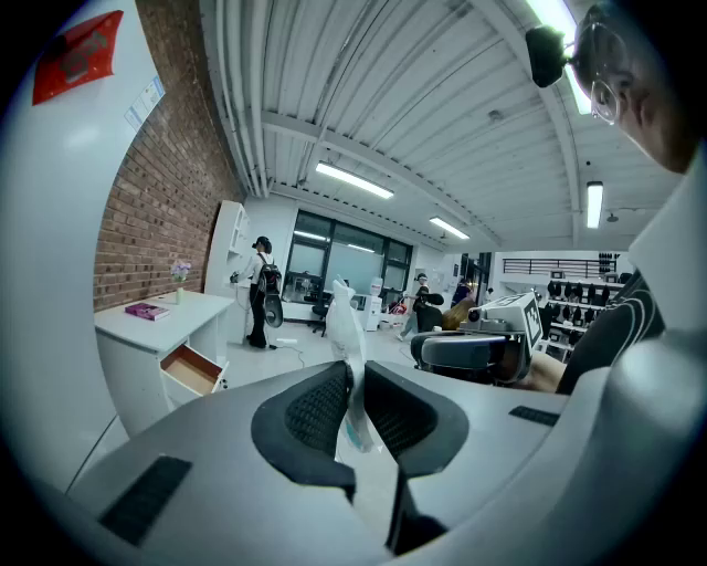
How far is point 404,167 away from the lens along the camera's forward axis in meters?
2.27

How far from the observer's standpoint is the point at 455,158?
1.80 meters

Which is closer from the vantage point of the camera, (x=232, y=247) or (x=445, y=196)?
(x=232, y=247)

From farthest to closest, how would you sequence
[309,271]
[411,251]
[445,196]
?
[411,251]
[309,271]
[445,196]

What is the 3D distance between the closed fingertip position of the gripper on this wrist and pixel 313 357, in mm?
2543

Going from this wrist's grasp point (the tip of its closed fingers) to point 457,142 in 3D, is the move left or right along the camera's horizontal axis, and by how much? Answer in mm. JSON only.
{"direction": "right", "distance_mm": 1275}

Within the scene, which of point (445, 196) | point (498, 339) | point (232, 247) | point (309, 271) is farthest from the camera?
point (309, 271)

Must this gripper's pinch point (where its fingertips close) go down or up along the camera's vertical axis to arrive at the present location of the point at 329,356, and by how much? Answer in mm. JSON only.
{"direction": "down", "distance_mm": 1134}

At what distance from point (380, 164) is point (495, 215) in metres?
2.76

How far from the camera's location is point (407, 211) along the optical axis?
382.8cm

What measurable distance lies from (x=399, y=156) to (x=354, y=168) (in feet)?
2.69

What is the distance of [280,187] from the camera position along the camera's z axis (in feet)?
11.02

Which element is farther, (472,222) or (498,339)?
(472,222)

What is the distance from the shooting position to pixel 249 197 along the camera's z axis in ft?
10.41

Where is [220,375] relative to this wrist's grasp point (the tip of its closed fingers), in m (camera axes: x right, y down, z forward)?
(-0.749, 0.474, 0.593)

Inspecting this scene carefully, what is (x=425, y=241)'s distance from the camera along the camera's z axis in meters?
5.00

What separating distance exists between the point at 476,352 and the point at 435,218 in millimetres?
3504

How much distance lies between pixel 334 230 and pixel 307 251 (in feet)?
2.98

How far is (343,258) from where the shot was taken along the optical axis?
14.929 feet

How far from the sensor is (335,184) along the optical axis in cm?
320.9

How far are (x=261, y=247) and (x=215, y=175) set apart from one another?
1151 millimetres

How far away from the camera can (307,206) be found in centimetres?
380.5

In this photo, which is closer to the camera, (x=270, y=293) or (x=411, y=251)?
(x=270, y=293)

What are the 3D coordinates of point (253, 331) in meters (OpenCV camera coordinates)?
(-1.509, 0.762, 2.226)

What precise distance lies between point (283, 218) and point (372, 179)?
2164 millimetres

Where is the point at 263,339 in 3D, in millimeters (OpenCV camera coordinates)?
(-1357, 893, 2241)

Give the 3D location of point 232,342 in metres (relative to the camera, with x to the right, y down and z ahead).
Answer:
(-1.829, 0.931, 2.101)
